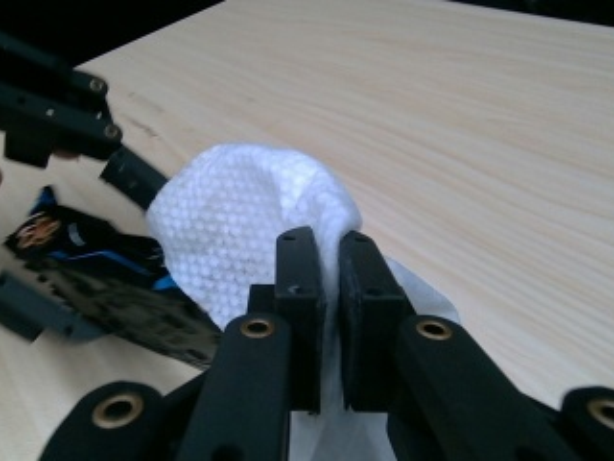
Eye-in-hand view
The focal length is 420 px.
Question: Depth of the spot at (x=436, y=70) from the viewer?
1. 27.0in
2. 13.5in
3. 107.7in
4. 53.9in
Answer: 2

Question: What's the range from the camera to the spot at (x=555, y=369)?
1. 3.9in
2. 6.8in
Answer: 2

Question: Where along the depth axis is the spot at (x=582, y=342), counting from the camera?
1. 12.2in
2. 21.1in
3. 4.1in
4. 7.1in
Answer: 4

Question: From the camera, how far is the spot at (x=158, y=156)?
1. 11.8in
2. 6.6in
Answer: 1

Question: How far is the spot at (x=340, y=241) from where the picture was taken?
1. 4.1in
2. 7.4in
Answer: 1

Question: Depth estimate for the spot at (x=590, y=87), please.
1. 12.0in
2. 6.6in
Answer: 1

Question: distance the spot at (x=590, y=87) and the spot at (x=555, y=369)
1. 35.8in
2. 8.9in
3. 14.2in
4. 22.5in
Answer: 2

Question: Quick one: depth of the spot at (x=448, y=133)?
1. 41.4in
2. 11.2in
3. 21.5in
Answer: 2

